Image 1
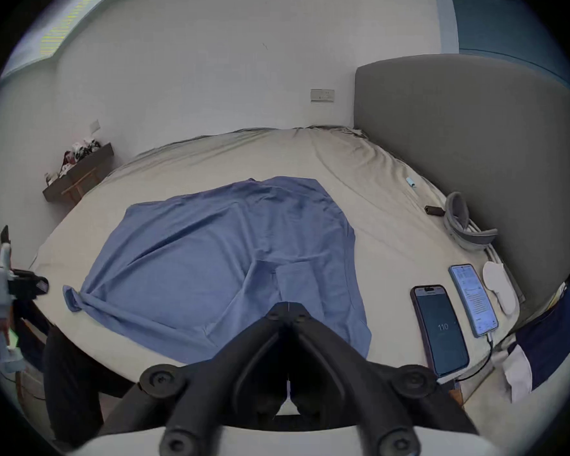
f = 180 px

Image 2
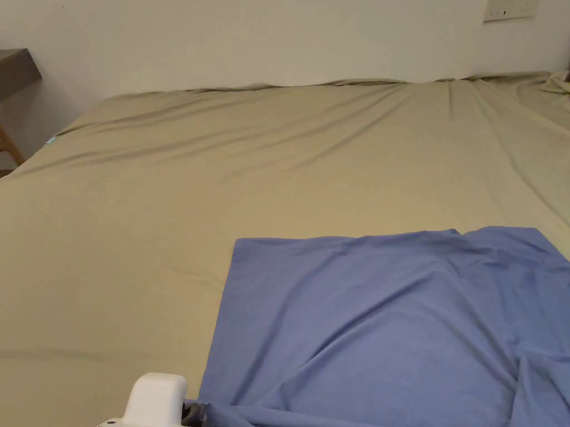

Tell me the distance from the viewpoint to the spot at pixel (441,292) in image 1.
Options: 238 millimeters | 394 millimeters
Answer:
238 millimeters
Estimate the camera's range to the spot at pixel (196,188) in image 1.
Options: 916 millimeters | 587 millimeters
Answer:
587 millimeters
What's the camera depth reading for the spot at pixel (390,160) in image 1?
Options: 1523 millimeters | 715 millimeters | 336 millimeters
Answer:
715 millimeters
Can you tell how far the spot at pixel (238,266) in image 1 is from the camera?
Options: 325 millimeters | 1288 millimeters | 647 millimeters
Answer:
325 millimeters
